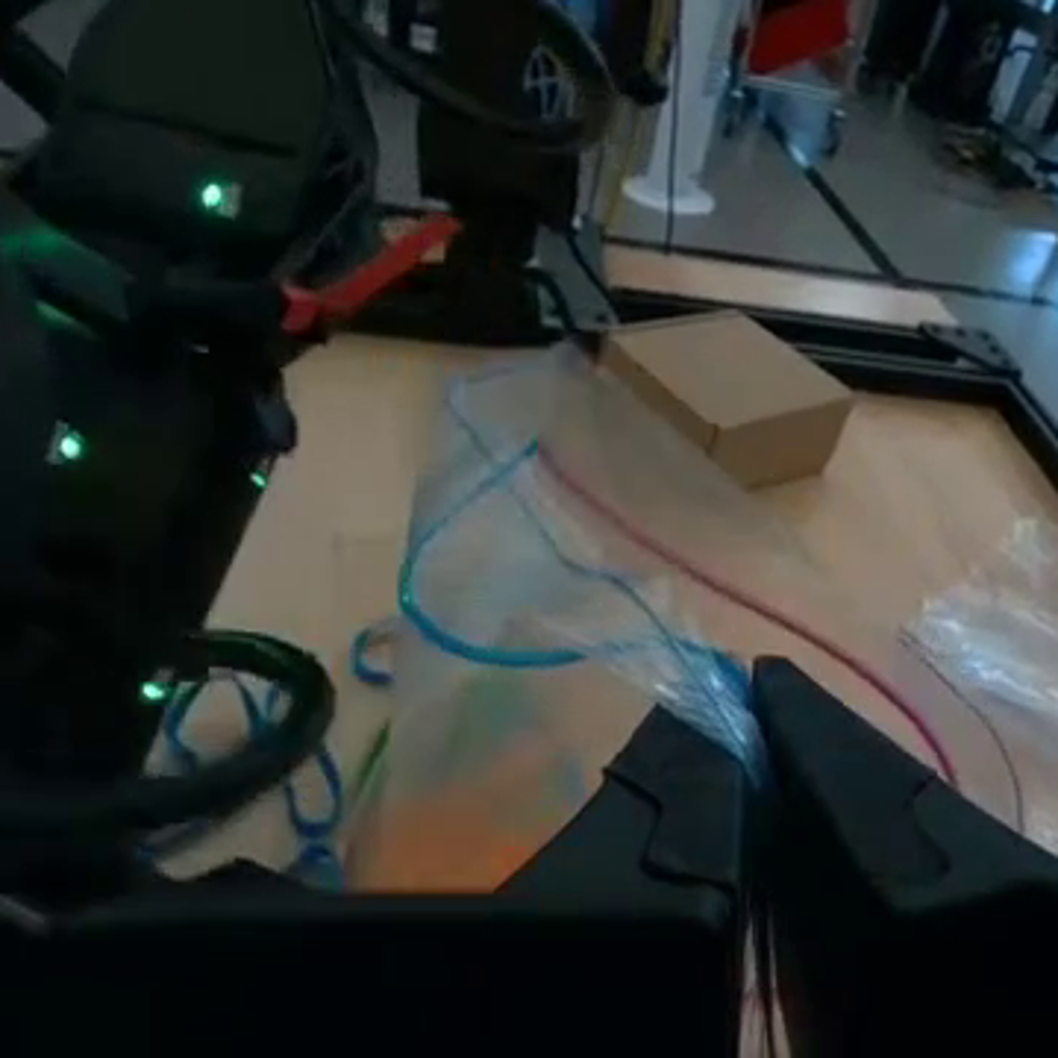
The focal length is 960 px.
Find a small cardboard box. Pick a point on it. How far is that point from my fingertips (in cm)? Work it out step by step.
Where the fingertips would meet: at (733, 695), depth: about 10.9 cm
Small cardboard box: at (712, 371), depth: about 53.1 cm
Forward = object depth - fingertip depth = 53.1 - 10.9 = 42.2 cm
Right of the fingertips: about 2.9 cm
Down from the fingertips: about -10.8 cm
Total distance = sqrt(forward^2 + right^2 + down^2) = sqrt(42.2^2 + 2.9^2 + (-10.8)^2) = 43.7 cm
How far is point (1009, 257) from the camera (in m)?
3.275
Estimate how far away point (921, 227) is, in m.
3.322
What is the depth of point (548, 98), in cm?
52.5
